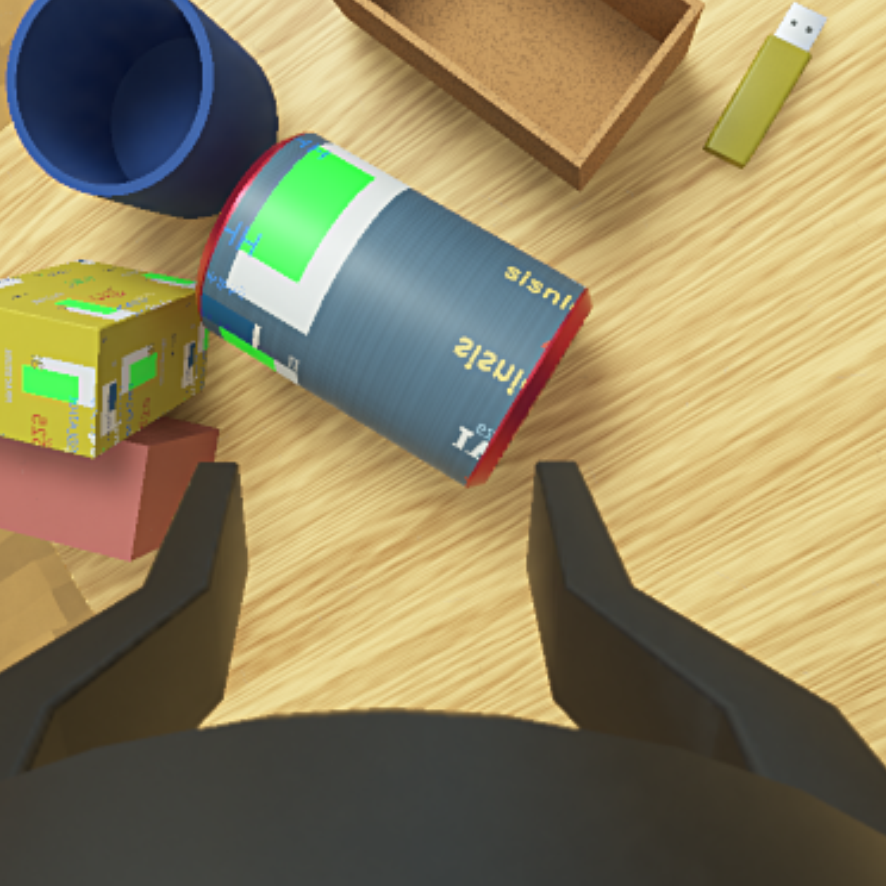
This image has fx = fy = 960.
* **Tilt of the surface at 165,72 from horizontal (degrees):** 0
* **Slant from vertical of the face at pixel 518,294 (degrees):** 48
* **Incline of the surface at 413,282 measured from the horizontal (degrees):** 20
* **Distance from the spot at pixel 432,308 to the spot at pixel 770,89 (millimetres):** 139
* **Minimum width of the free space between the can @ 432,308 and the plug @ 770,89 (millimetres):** 64
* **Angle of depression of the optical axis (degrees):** 80
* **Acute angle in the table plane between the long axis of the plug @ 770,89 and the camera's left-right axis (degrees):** 61
